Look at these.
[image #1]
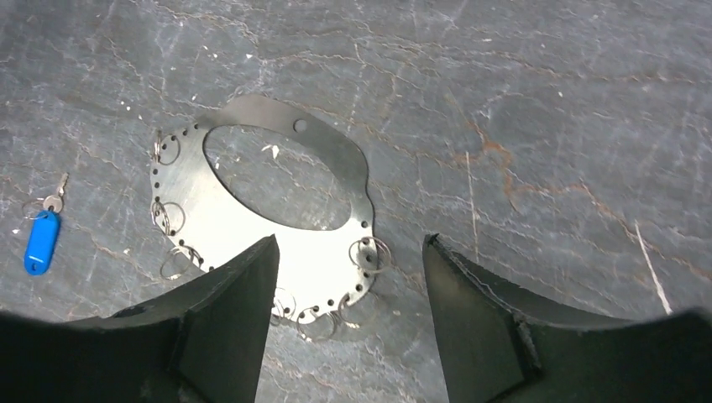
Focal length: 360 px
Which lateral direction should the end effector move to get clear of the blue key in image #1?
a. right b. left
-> a
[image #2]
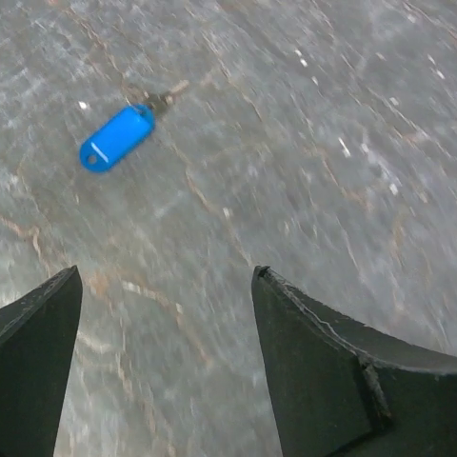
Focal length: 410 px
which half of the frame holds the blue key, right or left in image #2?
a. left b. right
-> a
